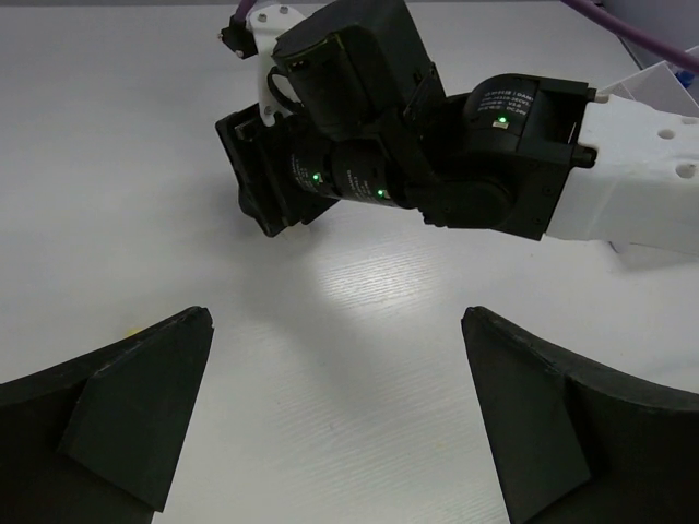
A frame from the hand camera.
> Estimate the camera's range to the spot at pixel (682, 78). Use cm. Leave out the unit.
51.7
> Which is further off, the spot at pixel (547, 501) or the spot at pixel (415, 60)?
spot at pixel (415, 60)
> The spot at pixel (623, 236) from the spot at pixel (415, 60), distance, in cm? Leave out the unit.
14.3
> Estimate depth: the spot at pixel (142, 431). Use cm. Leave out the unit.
10.4
